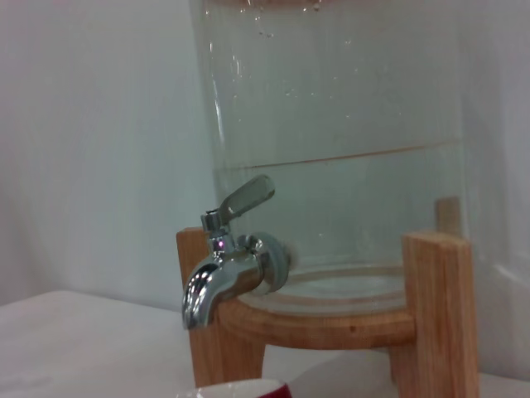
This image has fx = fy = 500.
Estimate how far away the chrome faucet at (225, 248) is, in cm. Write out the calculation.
Actual size ~ 4.5 cm
Edges: (207, 211), (247, 292)
Apparent size = sqrt((247 - 207)**2 + (292 - 211)**2) = 90 px
Distance from the camera = focal length * actual size / apparent size = 500 * 4.5 / 90 = 25.0 cm
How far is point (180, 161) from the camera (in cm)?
58.3
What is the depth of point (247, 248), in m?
0.257
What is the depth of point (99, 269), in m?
0.738
